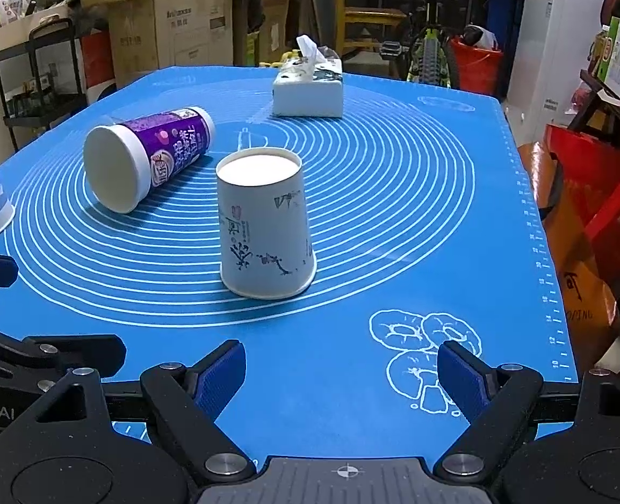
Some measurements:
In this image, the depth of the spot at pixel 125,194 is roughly thirty-one centimetres.
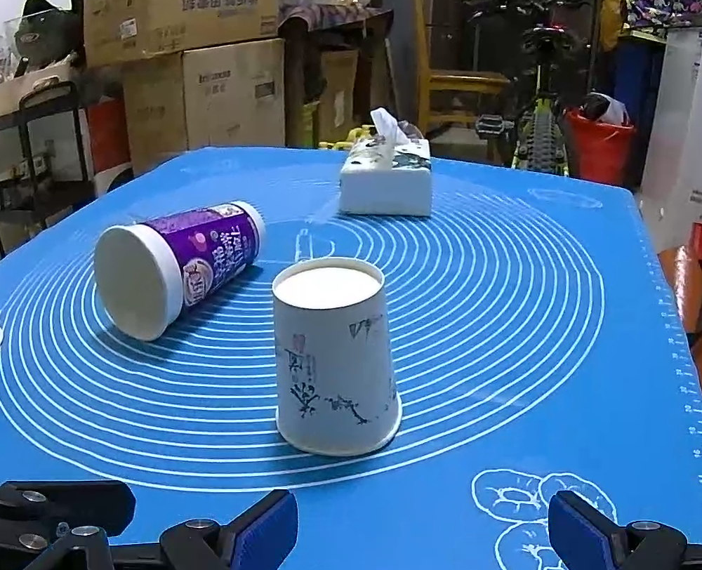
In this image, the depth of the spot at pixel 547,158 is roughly eighty-one centimetres.
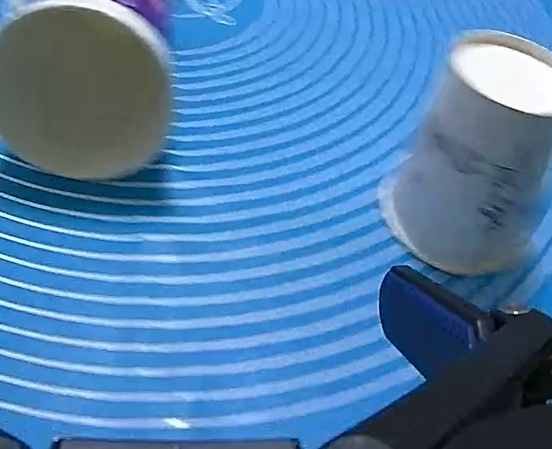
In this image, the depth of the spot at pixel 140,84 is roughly twenty-two centimetres.
